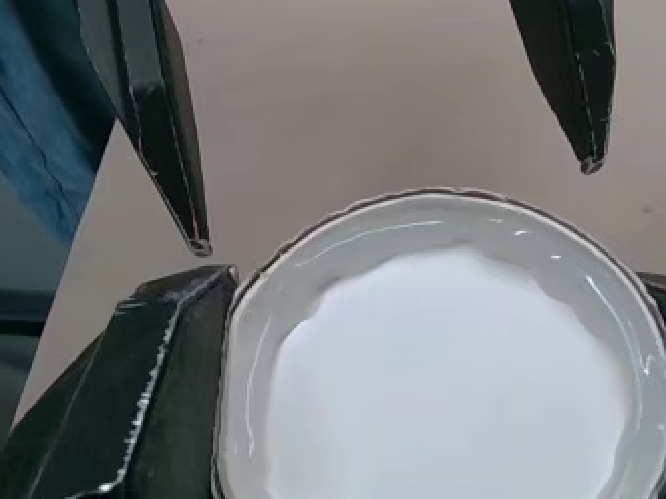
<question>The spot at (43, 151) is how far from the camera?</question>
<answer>The spot at (43, 151) sits about 88.1 centimeters away.</answer>
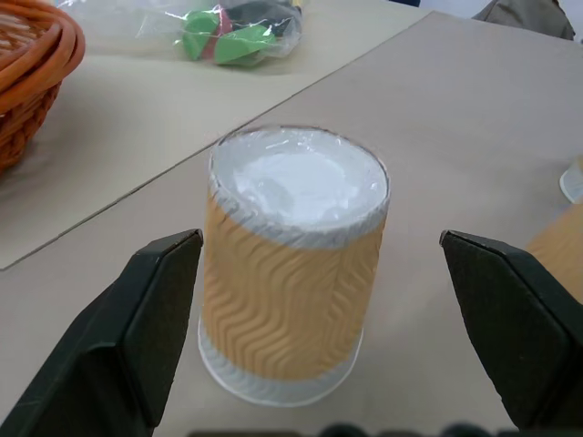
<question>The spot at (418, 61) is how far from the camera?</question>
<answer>The spot at (418, 61) sits about 43.9 centimeters away.</answer>
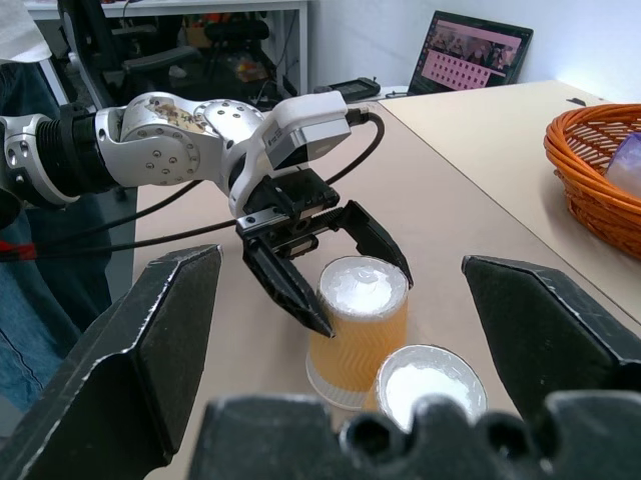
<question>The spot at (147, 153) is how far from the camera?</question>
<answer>The spot at (147, 153) sits about 28.0 centimeters away.</answer>
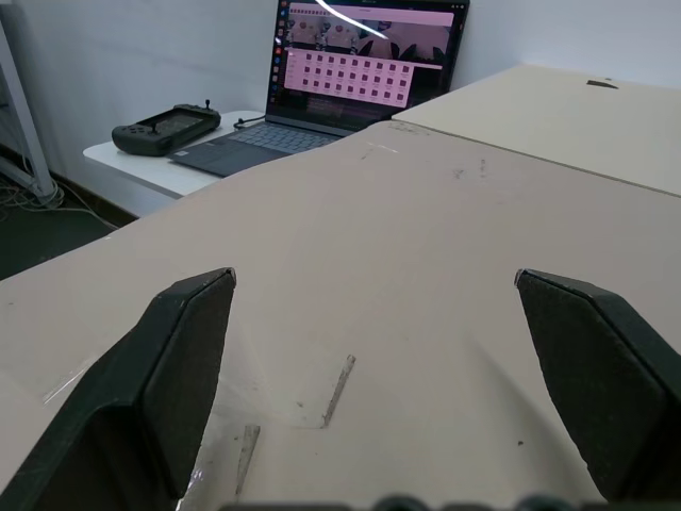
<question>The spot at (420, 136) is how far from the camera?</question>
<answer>The spot at (420, 136) sits about 31.1 centimeters away.</answer>
